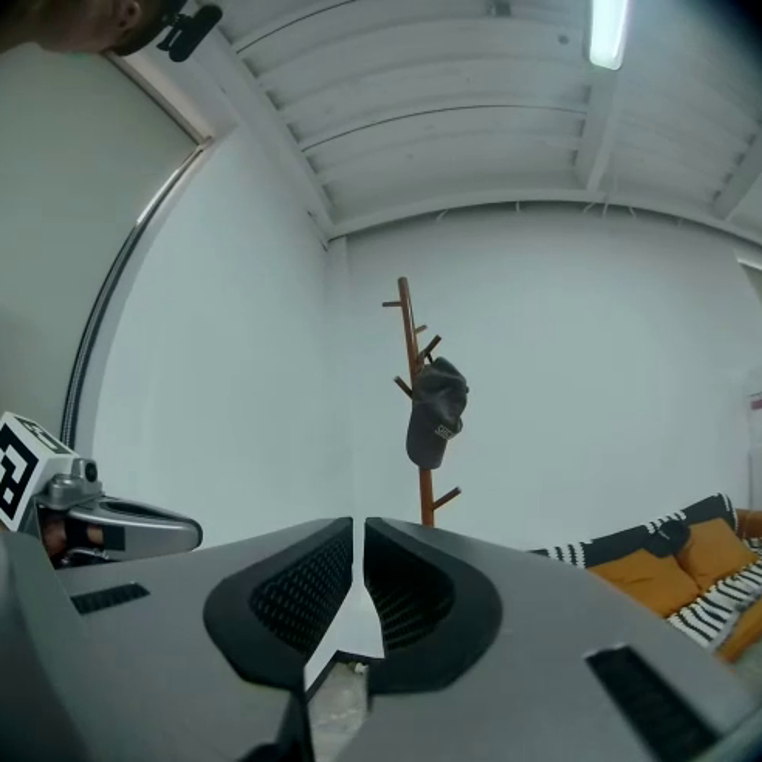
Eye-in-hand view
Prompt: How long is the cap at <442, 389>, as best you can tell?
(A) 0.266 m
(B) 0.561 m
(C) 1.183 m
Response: (A)

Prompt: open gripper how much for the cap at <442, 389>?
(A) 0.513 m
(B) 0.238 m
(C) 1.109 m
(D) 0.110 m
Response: (D)

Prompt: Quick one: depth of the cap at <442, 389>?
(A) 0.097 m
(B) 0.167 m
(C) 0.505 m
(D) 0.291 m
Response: (C)

